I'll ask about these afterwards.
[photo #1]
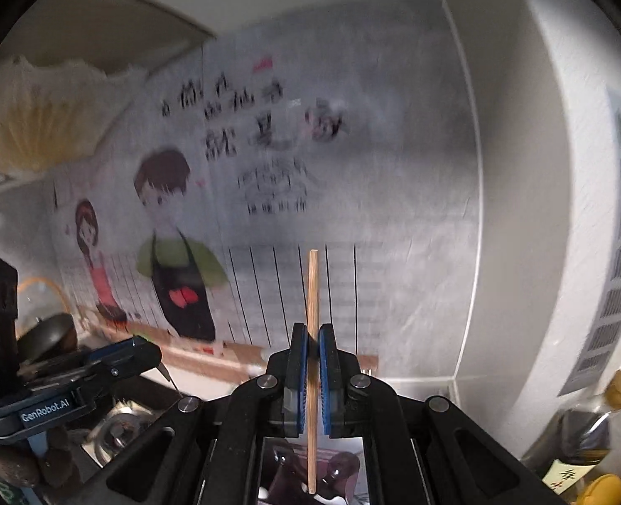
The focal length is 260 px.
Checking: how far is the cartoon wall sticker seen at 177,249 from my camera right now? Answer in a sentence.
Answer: The image puts the cartoon wall sticker seen at 177,249 at a depth of 44.9 cm.
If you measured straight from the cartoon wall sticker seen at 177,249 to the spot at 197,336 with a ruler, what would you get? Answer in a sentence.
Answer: A straight line from the cartoon wall sticker seen at 177,249 to the spot at 197,336 would be 20.4 cm long.
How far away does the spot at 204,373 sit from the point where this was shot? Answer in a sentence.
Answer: The spot at 204,373 has a depth from the camera of 52.8 cm.
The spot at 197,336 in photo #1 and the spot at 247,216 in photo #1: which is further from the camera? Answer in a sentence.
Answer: Of the pair the spot at 197,336 in photo #1 and the spot at 247,216 in photo #1, the one farther out is the spot at 197,336 in photo #1.
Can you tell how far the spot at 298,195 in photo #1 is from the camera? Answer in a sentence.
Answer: From where the picture was taken, the spot at 298,195 in photo #1 is about 35.7 cm away.
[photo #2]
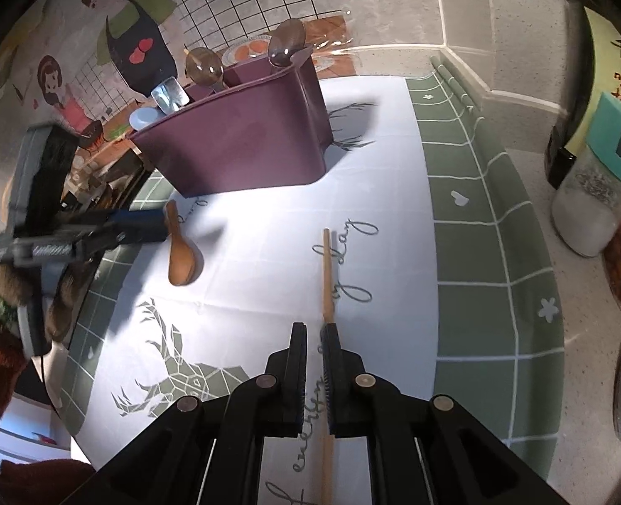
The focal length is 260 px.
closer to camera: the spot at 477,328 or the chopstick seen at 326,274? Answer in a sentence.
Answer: The nearer to the camera, of the spot at 477,328 and the chopstick seen at 326,274, is the spot at 477,328.
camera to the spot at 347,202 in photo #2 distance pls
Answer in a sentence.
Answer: The camera is separated from the spot at 347,202 in photo #2 by 19.8 cm.
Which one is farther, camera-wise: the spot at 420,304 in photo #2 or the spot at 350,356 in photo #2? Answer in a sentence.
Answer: Of the spot at 420,304 in photo #2 and the spot at 350,356 in photo #2, the more distant from the viewpoint is the spot at 420,304 in photo #2.
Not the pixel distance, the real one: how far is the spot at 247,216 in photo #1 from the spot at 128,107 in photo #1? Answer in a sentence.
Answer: From the spot at 247,216 in photo #1 to the spot at 128,107 in photo #1 it is 39.9 cm.
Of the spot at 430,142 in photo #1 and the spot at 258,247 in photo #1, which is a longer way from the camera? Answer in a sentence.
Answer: Measured from the camera, the farther of the spot at 430,142 in photo #1 and the spot at 258,247 in photo #1 is the spot at 258,247 in photo #1.
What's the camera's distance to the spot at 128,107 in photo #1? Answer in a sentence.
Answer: By my estimate, the spot at 128,107 in photo #1 is 38.4 cm from the camera.
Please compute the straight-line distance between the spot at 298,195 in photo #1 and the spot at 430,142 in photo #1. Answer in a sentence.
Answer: The spot at 298,195 in photo #1 and the spot at 430,142 in photo #1 sit about 19.8 cm from each other.
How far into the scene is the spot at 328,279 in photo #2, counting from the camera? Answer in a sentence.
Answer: Seen from the camera, the spot at 328,279 in photo #2 lies at a depth of 16.4 cm.
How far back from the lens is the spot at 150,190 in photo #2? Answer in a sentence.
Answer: Looking through the camera, the spot at 150,190 in photo #2 is about 31.6 cm away.
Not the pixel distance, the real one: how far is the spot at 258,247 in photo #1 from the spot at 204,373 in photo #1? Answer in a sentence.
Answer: The estimated distance from the spot at 204,373 in photo #1 to the spot at 258,247 in photo #1 is 36.8 cm.
